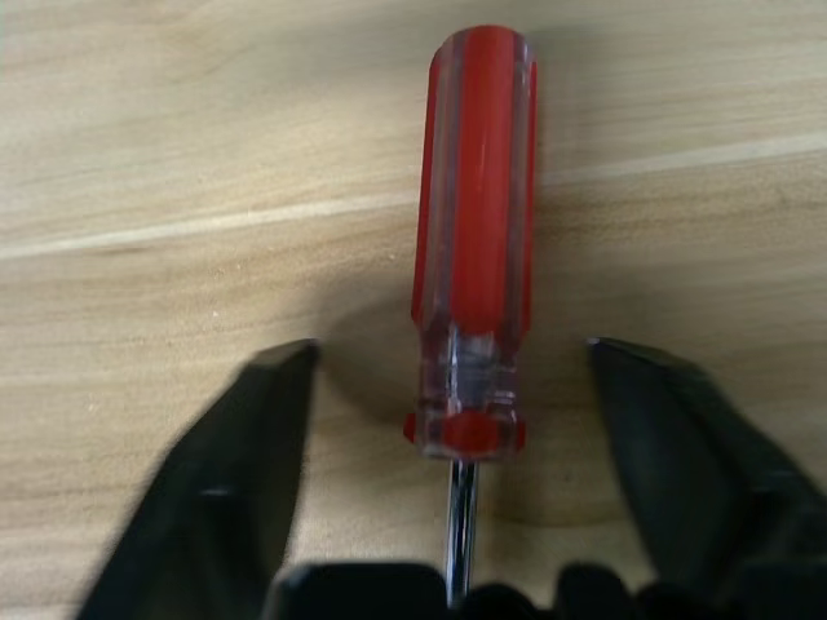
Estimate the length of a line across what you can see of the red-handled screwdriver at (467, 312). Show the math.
True span ≈ 2.3 cm
Opposite edges: (411, 310), (530, 316)
Span in the image = √((530 - 411)² + (316 - 310)²) = 119 px
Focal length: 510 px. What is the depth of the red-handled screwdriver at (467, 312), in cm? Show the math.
Distance from the camera = focal length · true span / span in the image = 510 · 2.3 / 119 = 9.9 cm
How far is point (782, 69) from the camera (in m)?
0.119
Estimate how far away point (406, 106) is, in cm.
12.7
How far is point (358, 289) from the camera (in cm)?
11.8
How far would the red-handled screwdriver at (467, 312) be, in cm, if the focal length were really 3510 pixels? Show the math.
Distance from the camera = focal length · true span / span in the image = 3510 · 2.3 / 119 = 67.8 cm
